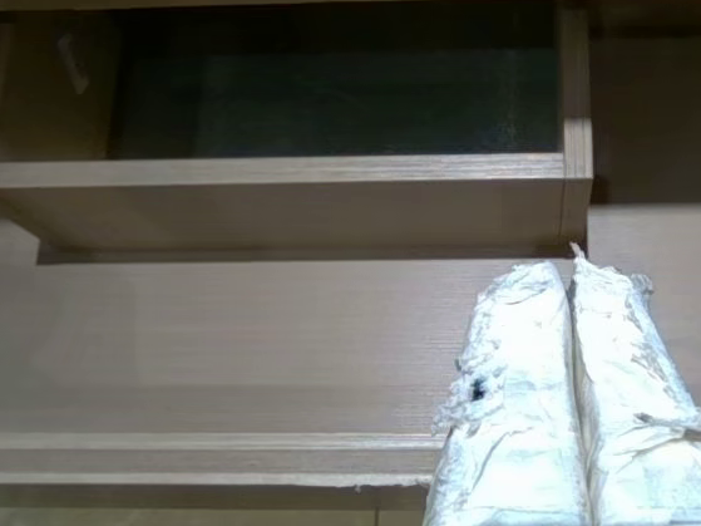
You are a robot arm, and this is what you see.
Measure the straight-line distance from the point at (24,178) to the point at (250,456). Use mm. A rough figure will do.

291 millimetres

Which is at less depth: the point at (400,47) or the point at (363,278)?

The point at (363,278)

How do the point at (617,202) and the point at (201,13) compare, which is closer to the camera?

The point at (617,202)

Please tell me the depth of the point at (24,178) as seen from the camera. Use mm. A rough figure will do.

585 millimetres

From where this photo was taken, how far away is the point at (250,456), in mm? A rough figure will do.

396 millimetres

From the point at (154,242), how far is the point at (363,278), in mm? A rough figure will do.

164 millimetres

